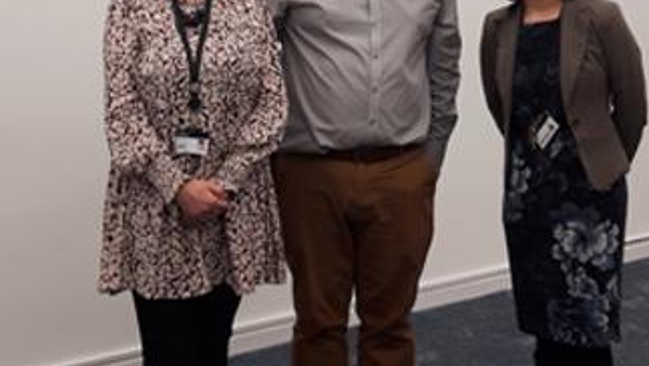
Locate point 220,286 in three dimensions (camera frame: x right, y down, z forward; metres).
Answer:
(-0.22, 0.22, 2.44)

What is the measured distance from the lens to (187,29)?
7.70 feet

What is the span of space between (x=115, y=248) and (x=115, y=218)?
0.20 ft

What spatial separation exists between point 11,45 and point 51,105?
0.22 meters

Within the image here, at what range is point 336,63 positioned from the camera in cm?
260

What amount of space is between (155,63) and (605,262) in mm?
1060

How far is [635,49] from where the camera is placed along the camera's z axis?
248cm

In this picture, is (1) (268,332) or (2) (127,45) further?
(1) (268,332)

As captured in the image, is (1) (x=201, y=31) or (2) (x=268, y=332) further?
(2) (x=268, y=332)

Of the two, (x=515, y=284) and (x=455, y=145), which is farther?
(x=455, y=145)

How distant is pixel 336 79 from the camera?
260cm

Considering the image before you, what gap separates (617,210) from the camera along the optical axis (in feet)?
8.31

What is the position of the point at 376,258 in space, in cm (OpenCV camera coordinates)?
(12, 18, 271)

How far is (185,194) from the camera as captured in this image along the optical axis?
7.51 ft

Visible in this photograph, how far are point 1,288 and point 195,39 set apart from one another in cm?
144

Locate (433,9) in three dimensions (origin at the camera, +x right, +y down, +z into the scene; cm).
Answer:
(25, -40, 269)

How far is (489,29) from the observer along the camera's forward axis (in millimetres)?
2637

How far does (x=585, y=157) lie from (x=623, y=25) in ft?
0.98

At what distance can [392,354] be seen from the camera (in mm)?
2790

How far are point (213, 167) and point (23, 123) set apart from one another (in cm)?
124

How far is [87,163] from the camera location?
140 inches
